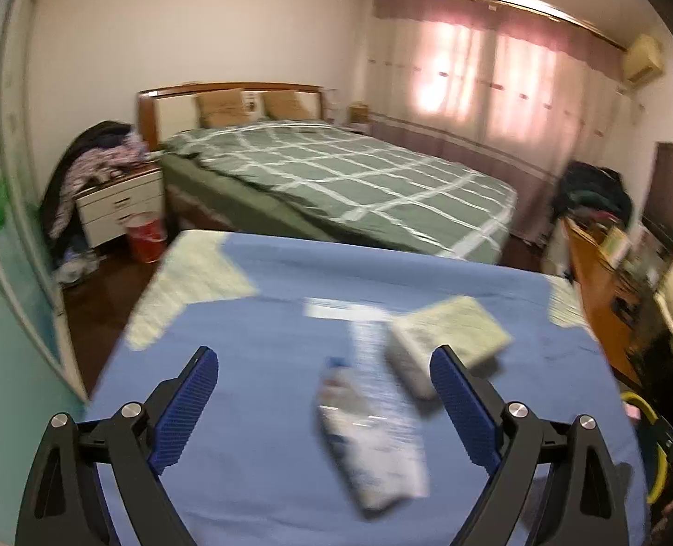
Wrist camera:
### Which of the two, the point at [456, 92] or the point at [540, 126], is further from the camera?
The point at [456, 92].

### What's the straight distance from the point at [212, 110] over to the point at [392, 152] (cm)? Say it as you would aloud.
One hundred forty-two centimetres.

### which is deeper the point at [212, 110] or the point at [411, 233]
The point at [212, 110].

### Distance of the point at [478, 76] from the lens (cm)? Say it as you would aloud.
Two hundred fifteen centimetres.

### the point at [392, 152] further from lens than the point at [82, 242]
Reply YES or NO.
YES.

